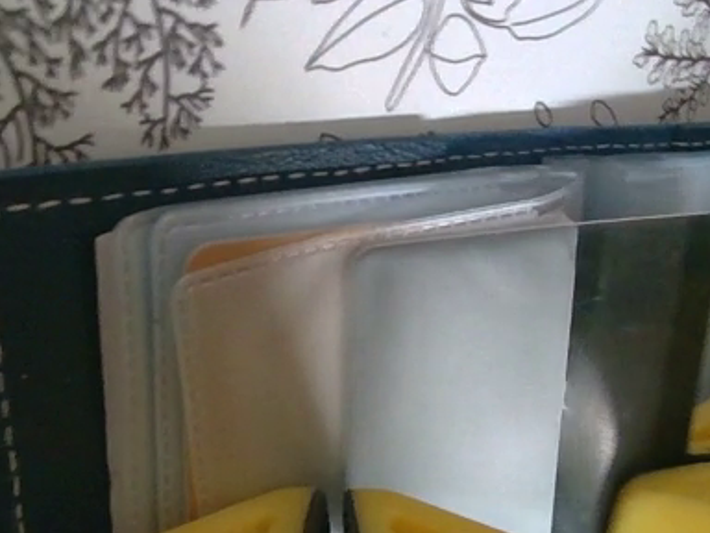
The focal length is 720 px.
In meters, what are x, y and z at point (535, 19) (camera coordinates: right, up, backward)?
(0.024, 0.033, -0.098)

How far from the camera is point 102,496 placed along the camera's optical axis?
0.081 metres

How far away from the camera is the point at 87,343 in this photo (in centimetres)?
7.4

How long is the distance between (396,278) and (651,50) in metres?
0.059

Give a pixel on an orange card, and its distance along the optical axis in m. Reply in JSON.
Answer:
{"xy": [248, 248], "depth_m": 0.079}

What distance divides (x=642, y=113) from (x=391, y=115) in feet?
0.162

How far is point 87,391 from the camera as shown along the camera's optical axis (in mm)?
76

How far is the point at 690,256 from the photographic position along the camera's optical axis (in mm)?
109

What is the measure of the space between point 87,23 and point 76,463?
4.6 cm

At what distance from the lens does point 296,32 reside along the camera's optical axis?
0.261 feet

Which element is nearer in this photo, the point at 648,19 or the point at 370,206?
the point at 370,206

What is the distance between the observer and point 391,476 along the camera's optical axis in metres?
0.099

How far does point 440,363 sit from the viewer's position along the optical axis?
9.6 centimetres

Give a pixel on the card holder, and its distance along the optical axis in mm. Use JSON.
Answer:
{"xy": [34, 367], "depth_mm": 72}

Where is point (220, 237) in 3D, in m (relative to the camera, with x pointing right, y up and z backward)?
(-0.015, 0.003, -0.078)

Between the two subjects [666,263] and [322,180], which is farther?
[666,263]

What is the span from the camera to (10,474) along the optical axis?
0.243 feet

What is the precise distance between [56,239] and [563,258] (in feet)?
0.213
